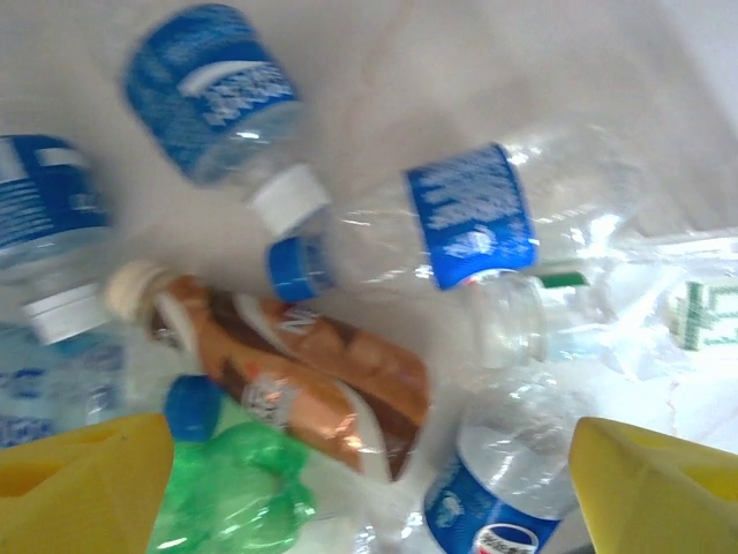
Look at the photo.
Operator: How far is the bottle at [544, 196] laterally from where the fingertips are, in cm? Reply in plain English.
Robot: About 6.7 cm right.
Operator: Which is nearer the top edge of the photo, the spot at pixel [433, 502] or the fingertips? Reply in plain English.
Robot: The fingertips are closer to the top edge than the spot at pixel [433, 502].
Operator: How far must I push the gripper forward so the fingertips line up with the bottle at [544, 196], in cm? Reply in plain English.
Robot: I'd say 10.2 cm.
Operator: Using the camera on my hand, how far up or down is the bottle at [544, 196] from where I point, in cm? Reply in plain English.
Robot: 2.1 cm up relative to the gripper axis.
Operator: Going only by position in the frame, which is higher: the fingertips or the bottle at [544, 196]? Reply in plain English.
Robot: The bottle at [544, 196] is higher in the frame.
